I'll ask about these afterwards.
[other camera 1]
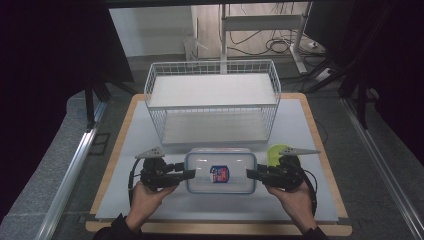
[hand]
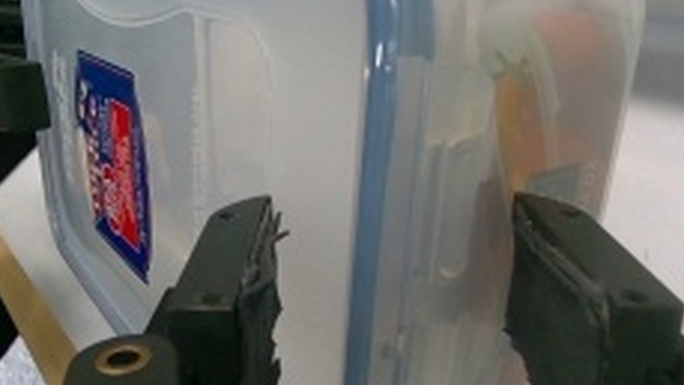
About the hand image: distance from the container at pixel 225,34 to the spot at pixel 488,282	2.9 inches
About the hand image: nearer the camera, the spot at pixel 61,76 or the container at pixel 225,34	the container at pixel 225,34
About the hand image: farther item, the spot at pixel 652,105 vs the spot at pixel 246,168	the spot at pixel 652,105
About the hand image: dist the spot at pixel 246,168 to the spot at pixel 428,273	2.5 inches
